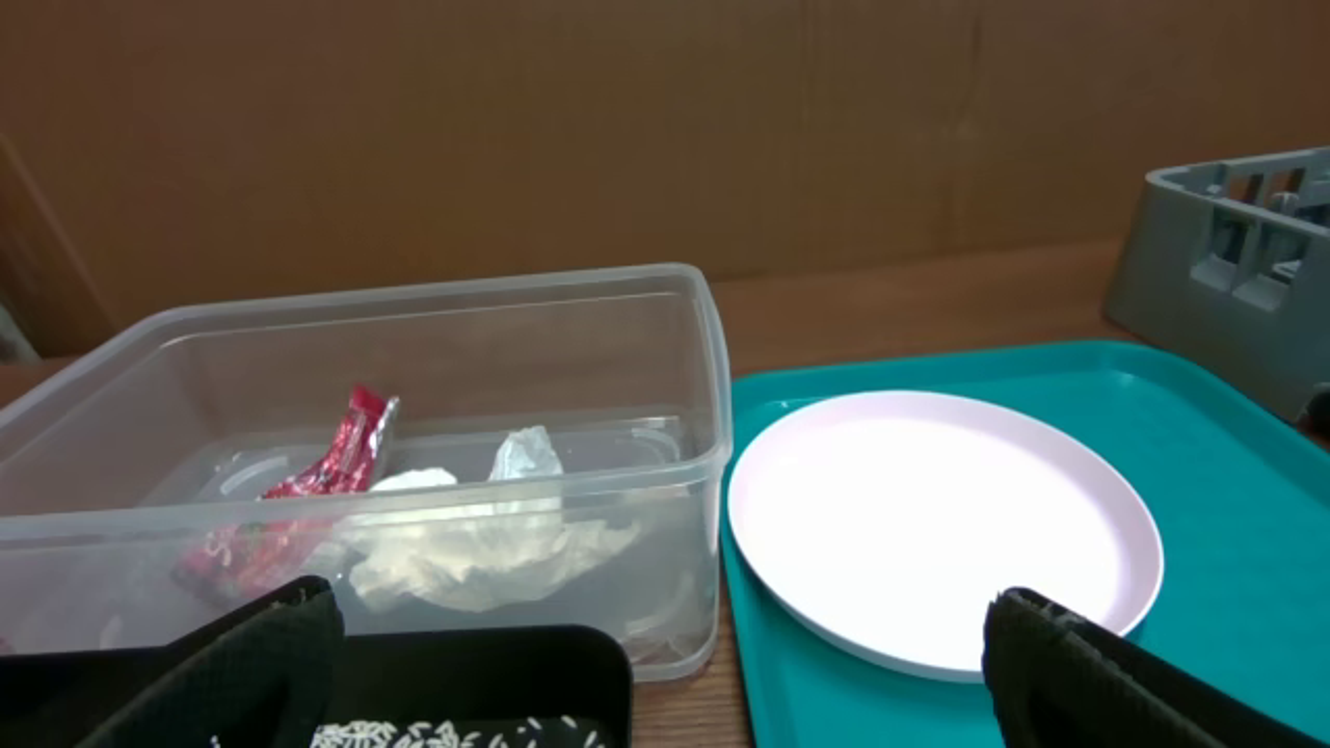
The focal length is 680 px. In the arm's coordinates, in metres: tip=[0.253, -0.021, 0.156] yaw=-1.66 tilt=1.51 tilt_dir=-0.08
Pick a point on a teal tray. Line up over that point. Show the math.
Teal tray: at (1227, 470)
Going straight down, the gripper lands: below the picture
Error right in the picture ~ 0.282 m
Error up in the picture ~ 0.214 m
Picture right, in the arm's axes = (cos(yaw), sin(yaw)) = (cos(-1.66), sin(-1.66)) = (-0.089, -0.996)
Picture up, in the arm's axes = (-sin(yaw), cos(yaw)) = (0.996, -0.089)
Move = error right * picture right + error up * picture up = 0.282 * (-0.089, -0.996) + 0.214 * (0.996, -0.089) = (0.188, -0.300) m
Target = tip + move = (0.253, -0.021) + (0.188, -0.300) = (0.441, -0.321) m
Distance to move = sqrt(0.188**2 + (-0.300)**2) = 0.354 m
Lined up to begin with (within 0.02 m)? 0.354 >= 0.02, so no
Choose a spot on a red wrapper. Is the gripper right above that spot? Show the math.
Red wrapper: at (242, 564)
Going straight down, the gripper lands: below the picture
Error right in the picture ~ -0.157 m
Error up in the picture ~ 0.105 m
Picture right, in the arm's axes = (cos(yaw), sin(yaw)) = (cos(-1.66), sin(-1.66)) = (-0.089, -0.996)
Picture up, in the arm's axes = (-sin(yaw), cos(yaw)) = (0.996, -0.089)
Move = error right * picture right + error up * picture up = -0.157 * (-0.089, -0.996) + 0.105 * (0.996, -0.089) = (0.119, 0.147) m
Target = tip + move = (0.253, -0.021) + (0.119, 0.147) = (0.372, 0.126) m
Distance to move = sqrt(0.119**2 + 0.147**2) = 0.189 m
Lined up (within 0.02 m)? 0.189 >= 0.02, so no
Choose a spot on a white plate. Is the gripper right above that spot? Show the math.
White plate: at (921, 501)
Going straight down, the gripper lands: below the picture
Error right in the picture ~ 0.119 m
Error up in the picture ~ 0.199 m
Picture right, in the arm's axes = (cos(yaw), sin(yaw)) = (cos(-1.66), sin(-1.66)) = (-0.089, -0.996)
Picture up, in the arm's axes = (-sin(yaw), cos(yaw)) = (0.996, -0.089)
Move = error right * picture right + error up * picture up = 0.119 * (-0.089, -0.996) + 0.199 * (0.996, -0.089) = (0.188, -0.136) m
Target = tip + move = (0.253, -0.021) + (0.188, -0.136) = (0.441, -0.157) m
Distance to move = sqrt(0.188**2 + (-0.136)**2) = 0.232 m
Lined up (within 0.02 m)? 0.232 >= 0.02, so no
